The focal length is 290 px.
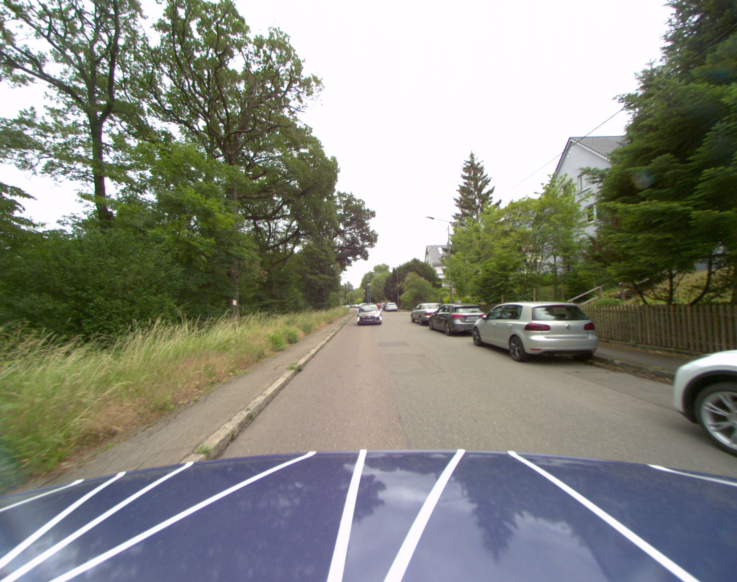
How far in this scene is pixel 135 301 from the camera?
31.4 ft

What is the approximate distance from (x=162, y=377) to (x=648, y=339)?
11.1 metres

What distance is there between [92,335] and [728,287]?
59.7 ft

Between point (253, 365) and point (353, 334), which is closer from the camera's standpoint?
point (253, 365)

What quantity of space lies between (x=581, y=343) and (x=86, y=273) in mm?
13621

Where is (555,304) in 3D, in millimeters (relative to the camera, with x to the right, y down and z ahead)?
(10214, 747, 15964)

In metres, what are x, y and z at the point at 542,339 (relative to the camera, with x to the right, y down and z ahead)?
(3.93, 1.10, 6.57)

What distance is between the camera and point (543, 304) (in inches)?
619

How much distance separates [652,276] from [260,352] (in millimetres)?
10245

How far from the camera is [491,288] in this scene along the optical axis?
16.9 meters

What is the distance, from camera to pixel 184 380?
493 centimetres

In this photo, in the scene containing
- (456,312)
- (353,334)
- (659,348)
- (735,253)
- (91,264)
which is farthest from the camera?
(353,334)

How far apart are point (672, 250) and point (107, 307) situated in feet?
48.0

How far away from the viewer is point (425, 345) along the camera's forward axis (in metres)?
11.1

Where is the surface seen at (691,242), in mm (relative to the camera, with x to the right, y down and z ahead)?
(6412, -954, 5915)

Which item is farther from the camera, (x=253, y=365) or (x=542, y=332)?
(x=253, y=365)

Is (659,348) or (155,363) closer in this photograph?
(155,363)

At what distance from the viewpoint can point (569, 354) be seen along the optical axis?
638 cm

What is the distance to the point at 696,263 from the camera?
5.52 metres

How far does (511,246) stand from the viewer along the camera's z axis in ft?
50.8

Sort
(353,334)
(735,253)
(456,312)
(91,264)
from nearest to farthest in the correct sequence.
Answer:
(735,253) < (91,264) < (456,312) < (353,334)

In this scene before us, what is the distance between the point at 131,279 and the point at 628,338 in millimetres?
14962

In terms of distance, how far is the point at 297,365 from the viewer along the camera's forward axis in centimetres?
725
